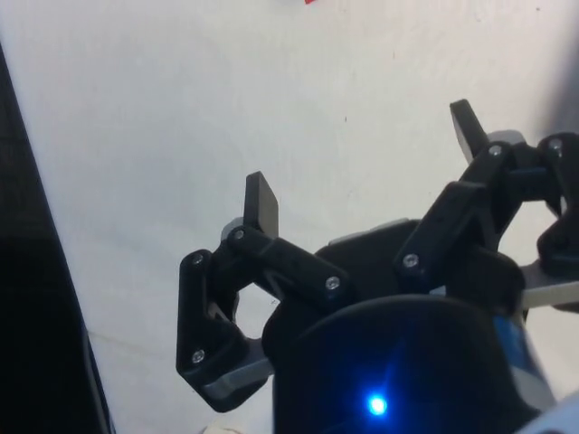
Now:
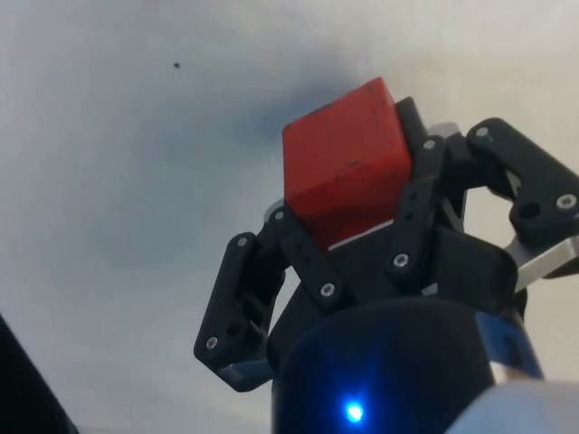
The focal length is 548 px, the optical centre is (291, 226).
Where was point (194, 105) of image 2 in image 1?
out of view
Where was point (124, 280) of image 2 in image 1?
[140, 118]
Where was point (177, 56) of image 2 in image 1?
out of view
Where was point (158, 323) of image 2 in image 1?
[163, 167]
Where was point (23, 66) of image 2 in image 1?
out of view
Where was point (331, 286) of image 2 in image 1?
moved
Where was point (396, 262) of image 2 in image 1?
moved
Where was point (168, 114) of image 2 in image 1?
out of view
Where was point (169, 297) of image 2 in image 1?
[174, 137]
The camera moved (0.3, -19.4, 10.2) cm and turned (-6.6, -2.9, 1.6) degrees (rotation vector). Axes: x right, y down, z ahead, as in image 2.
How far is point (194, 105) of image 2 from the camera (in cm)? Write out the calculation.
Match in image 1: out of view, so can't triangulate
Depth by eye ≈ 29.5 cm
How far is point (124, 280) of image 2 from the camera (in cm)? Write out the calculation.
Match in image 1: (140, 118)
Lens distortion: small
Without the rotation = (140, 118) rotated by (6.6, 2.9, -1.6) degrees = (162, 56)
Shift in y = 56 - 280 = -224 px
Pixels from centre = 56 - 226 = -170 px
Depth = (focal length × move down - pixels from centre × move ahead) / shift = (548 × (-19.4) - (-170) × 10.2) / (-224) = (-10631.2 - (-1734)) / (-224) = -8897.2 / (-224) = 39.7 cm
